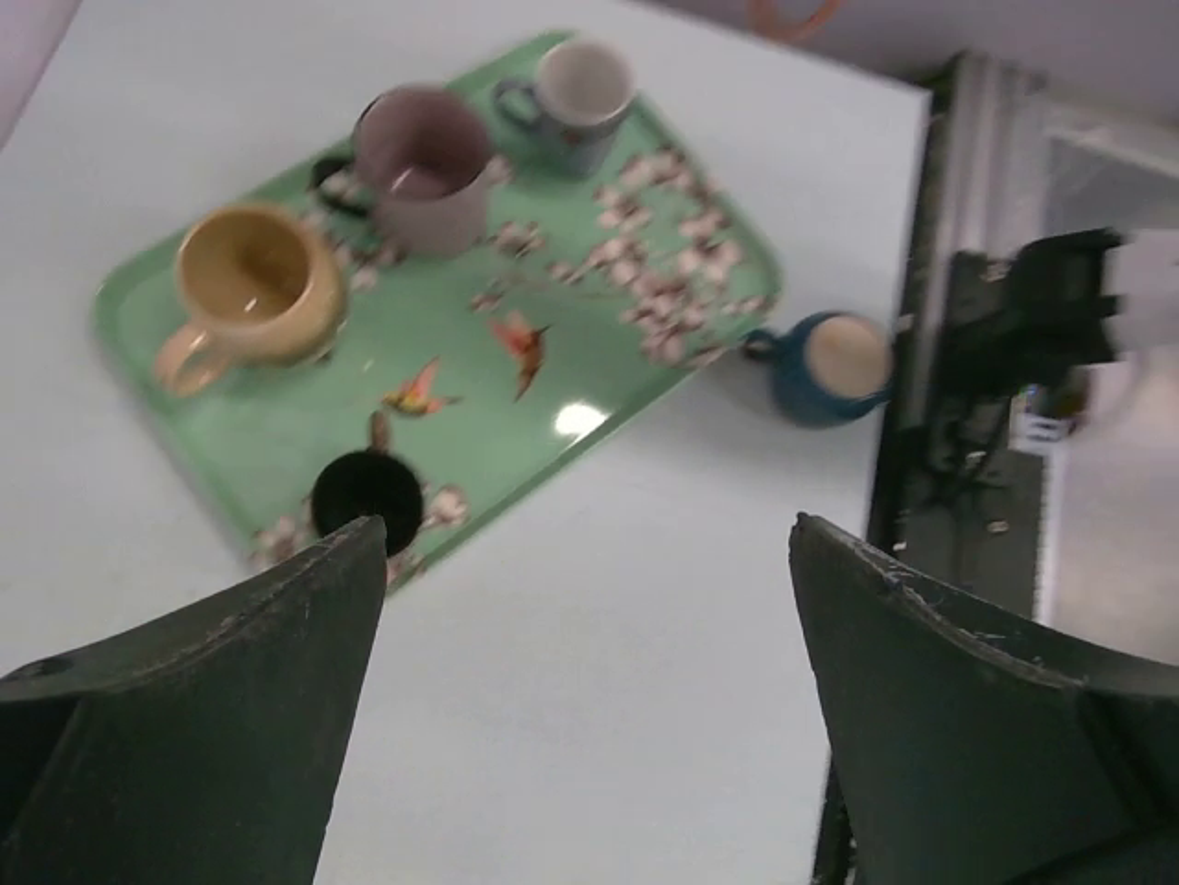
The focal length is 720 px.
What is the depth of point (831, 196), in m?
0.617
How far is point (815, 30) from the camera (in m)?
0.683
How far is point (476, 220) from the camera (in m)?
0.524
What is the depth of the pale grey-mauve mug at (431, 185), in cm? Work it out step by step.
True size ≈ 11.4 cm
Opposite edges: (358, 120), (484, 233)
Size in pixels = √((484 - 358)² + (233 - 120)²) = 169 px
Distance = focal length × true size / size in pixels = 720 × 11.4 / 169 = 48.6 cm
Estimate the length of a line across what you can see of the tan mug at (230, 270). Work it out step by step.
True size ≈ 9.7 cm
Opposite edges: (212, 212), (259, 362)
Size in pixels = √((259 - 212)² + (362 - 212)²) = 157 px
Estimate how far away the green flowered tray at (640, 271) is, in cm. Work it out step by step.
True size ≈ 45.4 cm
Opposite edges: (192, 477), (668, 129)
Size in pixels = √((668 - 192)² + (477 - 129)²) = 590 px
Distance = focal length × true size / size in pixels = 720 × 45.4 / 590 = 55.4 cm
